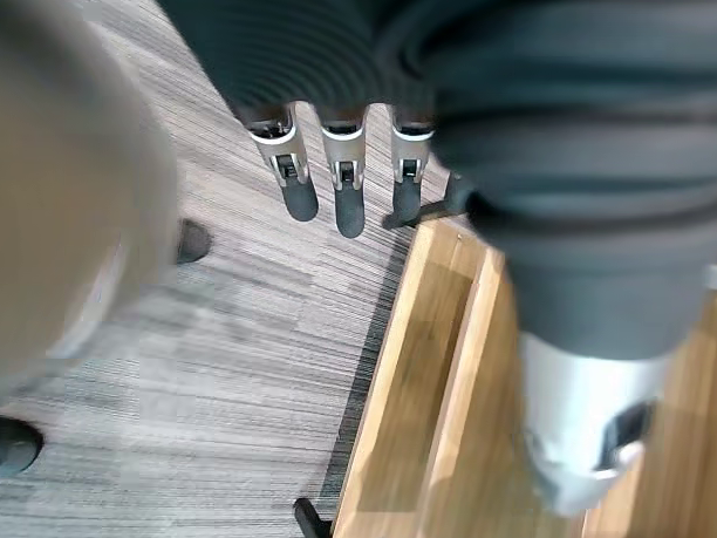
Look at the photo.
**If you measured straight from the spot at (275, 458) to the spot at (307, 184) with a ruler, what would you get?**
approx. 57.3 centimetres

**If you measured straight from the spot at (574, 113) to the spot at (391, 426) with a ruler, what would you get?**
approx. 59.3 centimetres

**If you measured straight from the spot at (483, 475) to the spot at (129, 62) with a ruler, what would you get?**
approx. 70.9 centimetres

